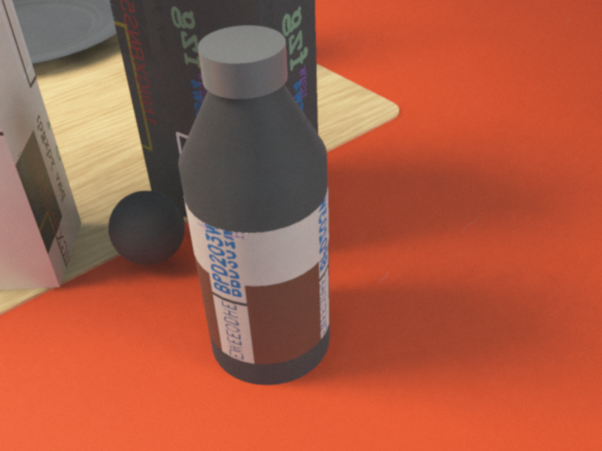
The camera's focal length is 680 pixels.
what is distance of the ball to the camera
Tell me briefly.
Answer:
Close to 34.3 cm.
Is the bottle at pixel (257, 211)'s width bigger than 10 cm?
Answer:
no
